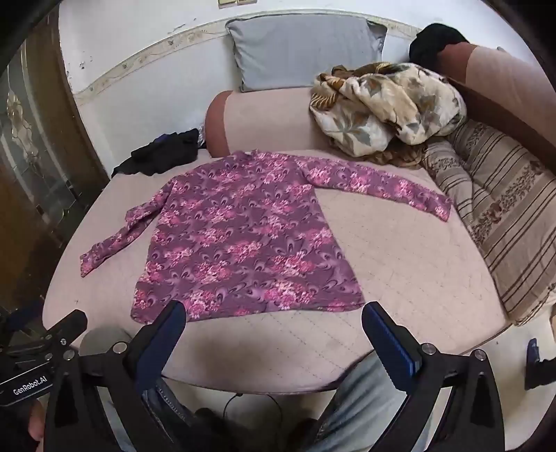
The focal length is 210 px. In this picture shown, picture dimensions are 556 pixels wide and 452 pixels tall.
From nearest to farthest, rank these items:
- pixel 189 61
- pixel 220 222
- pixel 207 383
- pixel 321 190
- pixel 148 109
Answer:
pixel 207 383, pixel 220 222, pixel 321 190, pixel 189 61, pixel 148 109

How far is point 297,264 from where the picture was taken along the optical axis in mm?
330

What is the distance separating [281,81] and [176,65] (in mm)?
500

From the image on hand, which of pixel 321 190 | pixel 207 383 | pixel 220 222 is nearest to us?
pixel 207 383

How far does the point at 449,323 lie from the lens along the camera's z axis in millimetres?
255

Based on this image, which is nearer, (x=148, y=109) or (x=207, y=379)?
(x=207, y=379)

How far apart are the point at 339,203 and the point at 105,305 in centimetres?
58.0

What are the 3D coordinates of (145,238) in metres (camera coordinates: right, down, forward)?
(-0.321, 0.006, 0.458)

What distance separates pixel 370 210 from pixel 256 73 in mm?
655

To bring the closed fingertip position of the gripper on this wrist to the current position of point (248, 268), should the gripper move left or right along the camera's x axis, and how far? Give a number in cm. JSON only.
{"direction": "left", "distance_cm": 4.4}

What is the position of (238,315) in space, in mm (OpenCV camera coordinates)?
(-54, 116, 295)

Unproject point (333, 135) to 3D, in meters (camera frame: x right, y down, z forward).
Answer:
(0.176, -0.308, 0.587)

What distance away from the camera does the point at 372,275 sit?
342mm

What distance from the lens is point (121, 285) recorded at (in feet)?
1.212

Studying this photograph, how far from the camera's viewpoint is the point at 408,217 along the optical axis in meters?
0.418

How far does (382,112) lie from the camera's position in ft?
1.516

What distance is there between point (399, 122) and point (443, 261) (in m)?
0.381

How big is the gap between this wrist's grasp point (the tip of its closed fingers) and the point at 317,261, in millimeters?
204

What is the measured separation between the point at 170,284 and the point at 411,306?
1.364 ft

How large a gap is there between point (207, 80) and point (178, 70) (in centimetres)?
15.4

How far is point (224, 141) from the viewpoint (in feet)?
2.272

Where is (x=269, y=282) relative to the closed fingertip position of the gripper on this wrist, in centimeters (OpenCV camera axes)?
(-1.1, 3.4, 19.0)

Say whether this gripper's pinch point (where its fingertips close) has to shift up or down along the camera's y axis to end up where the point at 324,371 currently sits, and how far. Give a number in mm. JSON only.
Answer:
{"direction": "down", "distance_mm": 156}

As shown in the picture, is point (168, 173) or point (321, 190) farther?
point (168, 173)

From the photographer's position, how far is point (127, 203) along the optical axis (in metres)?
0.574

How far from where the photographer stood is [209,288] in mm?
316

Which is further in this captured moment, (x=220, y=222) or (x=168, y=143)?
(x=168, y=143)
